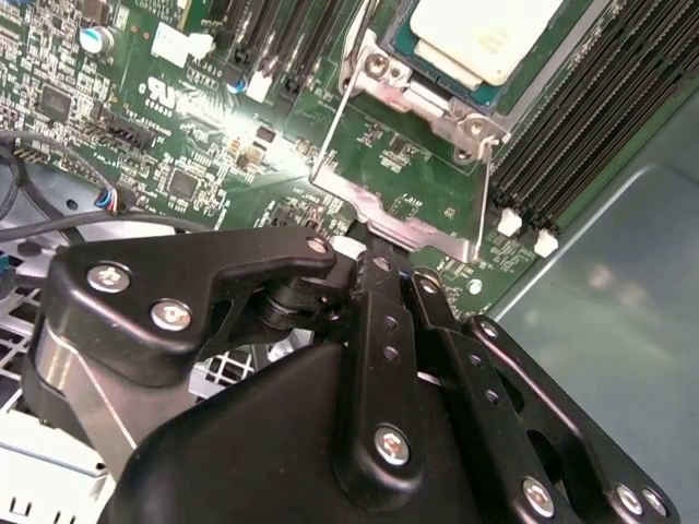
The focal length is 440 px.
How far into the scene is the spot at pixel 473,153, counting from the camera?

182 mm

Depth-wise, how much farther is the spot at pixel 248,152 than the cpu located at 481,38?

31 mm

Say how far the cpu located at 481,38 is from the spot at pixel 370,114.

48 mm

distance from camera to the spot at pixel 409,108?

172 mm

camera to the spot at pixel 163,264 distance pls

79 mm

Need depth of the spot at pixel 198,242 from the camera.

90 mm

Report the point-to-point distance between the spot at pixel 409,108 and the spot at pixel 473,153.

34 mm

